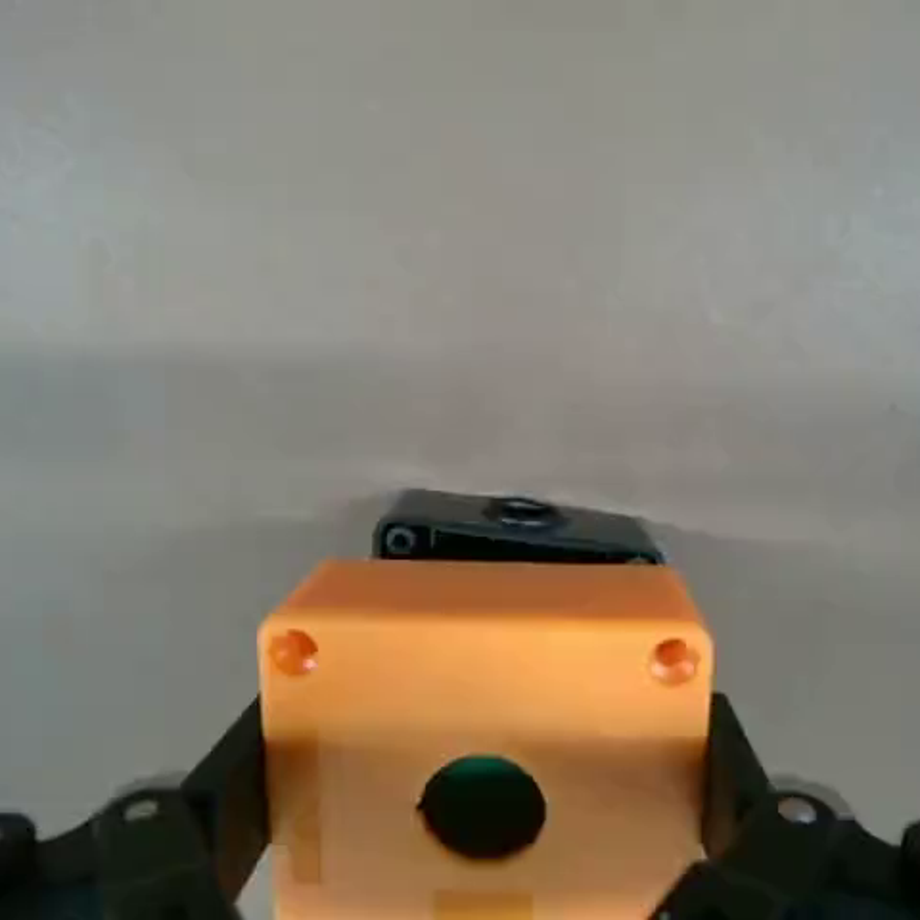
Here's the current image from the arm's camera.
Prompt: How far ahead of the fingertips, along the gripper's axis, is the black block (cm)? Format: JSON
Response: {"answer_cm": 3.2}

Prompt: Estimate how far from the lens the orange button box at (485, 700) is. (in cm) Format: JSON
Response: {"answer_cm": 12.5}

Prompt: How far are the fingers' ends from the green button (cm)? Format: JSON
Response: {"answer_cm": 2.7}

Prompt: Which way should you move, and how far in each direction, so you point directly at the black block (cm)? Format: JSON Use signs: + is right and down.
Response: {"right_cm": 0.3, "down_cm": -3.3}

